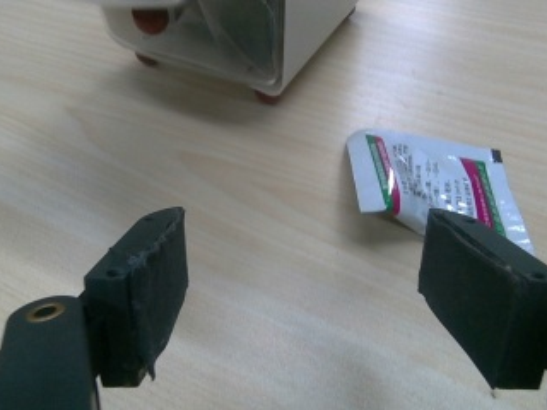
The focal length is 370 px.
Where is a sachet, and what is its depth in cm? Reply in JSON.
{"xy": [433, 183], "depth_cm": 17.2}
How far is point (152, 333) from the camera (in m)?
0.074
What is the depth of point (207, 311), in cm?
14.6
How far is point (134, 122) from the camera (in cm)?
21.5
